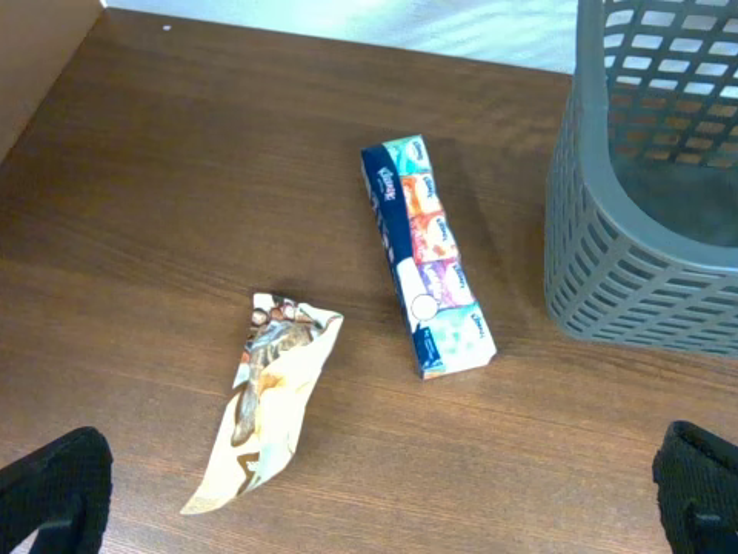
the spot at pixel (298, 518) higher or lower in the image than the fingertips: lower
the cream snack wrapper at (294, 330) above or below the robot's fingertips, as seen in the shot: above
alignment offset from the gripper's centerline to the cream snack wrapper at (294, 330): left by 10.9 cm / down by 18.3 cm
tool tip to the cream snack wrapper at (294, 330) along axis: 33.7 cm
